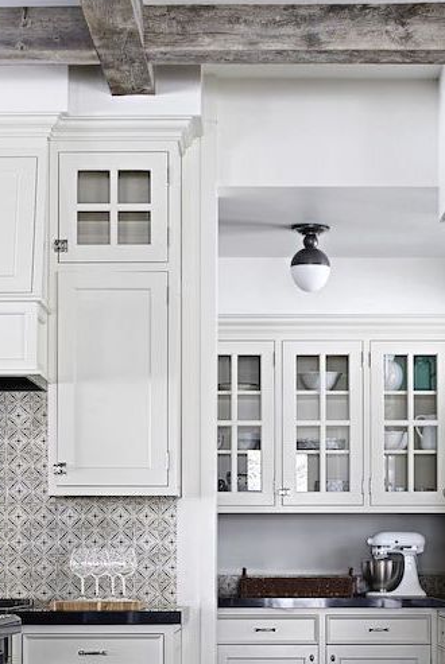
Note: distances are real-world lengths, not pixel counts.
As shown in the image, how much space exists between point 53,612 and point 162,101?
2.06 metres

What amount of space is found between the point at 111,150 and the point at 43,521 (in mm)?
1520

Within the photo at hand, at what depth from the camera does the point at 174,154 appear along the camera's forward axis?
5.98 meters

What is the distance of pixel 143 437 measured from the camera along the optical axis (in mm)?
5809

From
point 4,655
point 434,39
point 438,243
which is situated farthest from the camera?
point 438,243

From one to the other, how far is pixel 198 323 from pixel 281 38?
1162 millimetres

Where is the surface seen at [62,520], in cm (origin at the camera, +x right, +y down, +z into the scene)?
(-65, 76, 592)

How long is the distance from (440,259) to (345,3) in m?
2.71

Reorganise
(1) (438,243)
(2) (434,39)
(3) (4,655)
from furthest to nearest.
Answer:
(1) (438,243) > (2) (434,39) > (3) (4,655)

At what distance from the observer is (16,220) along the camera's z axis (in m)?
5.71

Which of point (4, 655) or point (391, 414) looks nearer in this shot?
point (4, 655)

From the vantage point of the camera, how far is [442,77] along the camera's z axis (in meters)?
6.14

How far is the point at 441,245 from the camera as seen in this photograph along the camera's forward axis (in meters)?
7.65

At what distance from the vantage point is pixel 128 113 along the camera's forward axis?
593cm

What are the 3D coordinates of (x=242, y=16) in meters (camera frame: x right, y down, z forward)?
(0.07, -1.16, 5.55)

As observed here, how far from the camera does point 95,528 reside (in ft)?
19.4

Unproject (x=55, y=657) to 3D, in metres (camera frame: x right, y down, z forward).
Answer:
(-0.61, 1.19, 5.31)

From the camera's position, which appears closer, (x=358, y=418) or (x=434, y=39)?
(x=434, y=39)

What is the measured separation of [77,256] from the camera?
19.3 ft

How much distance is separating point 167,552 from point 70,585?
416mm

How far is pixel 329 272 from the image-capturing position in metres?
7.72

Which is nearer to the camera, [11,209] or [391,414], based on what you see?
[11,209]

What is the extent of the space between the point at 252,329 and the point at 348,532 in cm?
127
